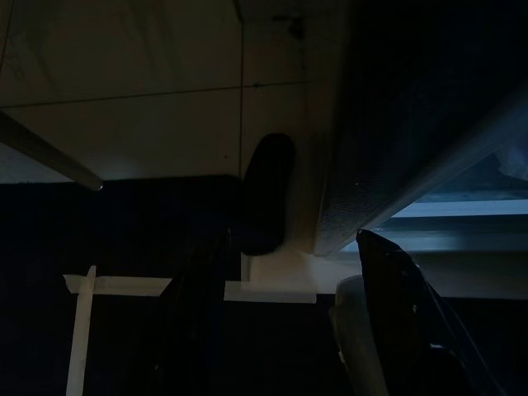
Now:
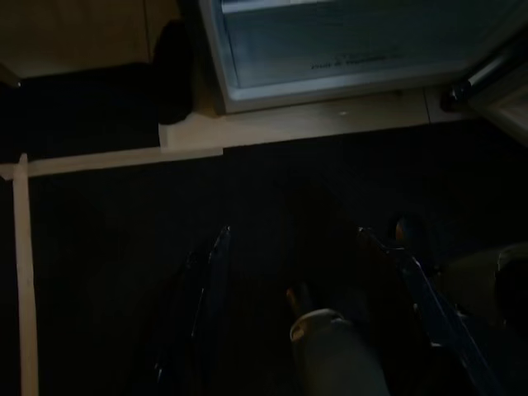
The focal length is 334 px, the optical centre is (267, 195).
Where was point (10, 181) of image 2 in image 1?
[75, 294]
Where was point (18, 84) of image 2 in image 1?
[100, 187]
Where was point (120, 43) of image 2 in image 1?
[210, 151]
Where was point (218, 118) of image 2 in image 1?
[314, 254]
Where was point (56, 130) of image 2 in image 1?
[129, 244]
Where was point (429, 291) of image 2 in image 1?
on the gripper
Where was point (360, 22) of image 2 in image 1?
out of view
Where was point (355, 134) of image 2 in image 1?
[496, 298]
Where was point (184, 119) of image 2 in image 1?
[273, 250]
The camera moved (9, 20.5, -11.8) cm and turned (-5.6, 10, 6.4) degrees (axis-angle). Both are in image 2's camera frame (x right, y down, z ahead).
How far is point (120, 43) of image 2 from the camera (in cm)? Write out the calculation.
Match in image 1: (210, 151)
Lens distortion: small
With the camera's turn undone = (210, 151) rotated by (5.6, -10, -6.4) degrees = (139, 125)
Shift in y = 125 - 43 = 82 px
Pixels from centre = 125 - 195 = -70 px
Depth = (focal length × move down - pixels from centre × move ahead) / shift = (334 × 20.5 - (-70) × (-11.8)) / 82 = (6847 - 826) / 82 = 6021 / 82 = 73.4 cm
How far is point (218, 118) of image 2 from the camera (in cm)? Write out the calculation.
Match in image 1: (314, 254)
Lens distortion: small
With the camera's turn undone = (314, 254) rotated by (5.6, -10, -6.4) degrees = (260, 218)
Shift in y = 218 - 118 = 100 px
Pixels from centre = 218 - 195 = 23 px
Depth = (focal length × move down - pixels from centre × move ahead) / shift = (334 × 20.5 - 23 × (-11.8)) / 100 = (6847 - (-271.4)) / 100 = 7118.4 / 100 = 71.2 cm
